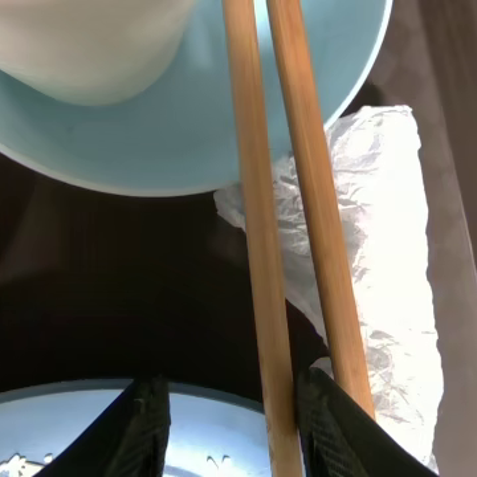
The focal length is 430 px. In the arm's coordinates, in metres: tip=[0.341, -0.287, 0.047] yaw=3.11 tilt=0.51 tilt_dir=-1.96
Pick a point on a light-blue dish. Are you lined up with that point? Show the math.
Light-blue dish: pixel (133, 133)
Spot straight below the gripper: (197, 343)
Gap right in the picture ≈ -0.022 m
Gap up in the picture ≈ 0.067 m
Picture right, in the arm's axes = (cos(yaw), sin(yaw)) = (cos(3.11), sin(3.11)) = (-1.000, 0.032)
Picture up, in the arm's axes = (-sin(yaw), cos(yaw)) = (-0.032, -1.000)
Move = gap right * picture right + gap up * picture up = -0.022 * (-1.000, 0.032) + 0.067 * (-0.032, -1.000) = (0.020, -0.068) m
Goal = tip + move = (0.341, -0.287) + (0.020, -0.068) = (0.361, -0.355) m
Distance to move = sqrt(0.020^2 + (-0.068)^2) = 0.071 m
Lined up (within 0.02 m)? 0.071 >= 0.02, so no
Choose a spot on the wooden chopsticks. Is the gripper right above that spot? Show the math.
Wooden chopsticks: pixel (257, 265)
Spot straight below the gripper: (197, 343)
Gap right in the picture ≈ 0.005 m
Gap up in the picture ≈ 0.028 m
Picture right, in the arm's axes = (cos(yaw), sin(yaw)) = (cos(3.11), sin(3.11)) = (-1.000, 0.032)
Picture up, in the arm's axes = (-sin(yaw), cos(yaw)) = (-0.032, -1.000)
Move = gap right * picture right + gap up * picture up = 0.005 * (-1.000, 0.032) + 0.028 * (-0.032, -1.000) = (-0.006, -0.028) m
Goal = tip + move = (0.341, -0.287) + (-0.006, -0.028) = (0.335, -0.315) m
Distance to move = sqrt((-0.006)^2 + (-0.028)^2) = 0.029 m
Lined up (within 0.02 m)? 0.029 >= 0.02, so no
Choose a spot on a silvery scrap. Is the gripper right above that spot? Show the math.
Silvery scrap: pixel (383, 239)
Spot straight below the gripper: (197, 343)
Gap right in the picture ≈ 0.045 m
Gap up in the picture ≈ 0.034 m
Picture right, in the arm's axes = (cos(yaw), sin(yaw)) = (cos(3.11), sin(3.11)) = (-1.000, 0.032)
Picture up, in the arm's axes = (-sin(yaw), cos(yaw)) = (-0.032, -1.000)
Move = gap right * picture right + gap up * picture up = 0.045 * (-1.000, 0.032) + 0.034 * (-0.032, -1.000) = (-0.046, -0.033) m
Goal = tip + move = (0.341, -0.287) + (-0.046, -0.033) = (0.295, -0.320) m
Distance to move = sqrt((-0.046)^2 + (-0.033)^2) = 0.057 m
Lined up (within 0.02 m)? 0.057 >= 0.02, so no
